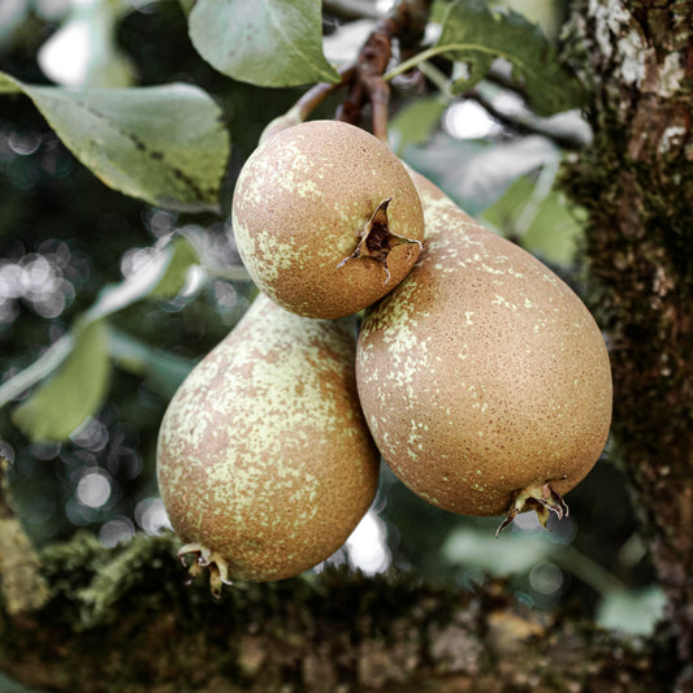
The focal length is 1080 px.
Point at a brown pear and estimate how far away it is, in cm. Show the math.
Location: (484, 375)
Opposite edges: (421, 177), (544, 520)
Size in the image = √((544 - 421)² + (520 - 177)²) = 364 px
Actual size ≈ 7.8 cm
Depth = focal length × actual size / size in the image = 1080 × 7.8 / 364 = 23.1 cm
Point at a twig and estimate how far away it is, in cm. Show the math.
Location: (307, 103)
Opposite edges: (260, 139), (354, 68)
Size in the image = √((354 - 260)² + (139 - 68)²) = 118 px
Actual size ≈ 3.0 cm
Depth = focal length × actual size / size in the image = 1080 × 3.0 / 118 = 27.5 cm
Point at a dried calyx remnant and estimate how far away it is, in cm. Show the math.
Location: (379, 239)
Opposite edges: (371, 256), (392, 198)
Size in the image = √((392 - 371)² + (256 - 198)²) = 62 px
Actual size ≈ 1.3 cm
Depth = focal length × actual size / size in the image = 1080 × 1.3 / 62 = 22.6 cm
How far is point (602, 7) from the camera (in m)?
0.273
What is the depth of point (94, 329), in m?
0.373
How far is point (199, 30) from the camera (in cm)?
28.1
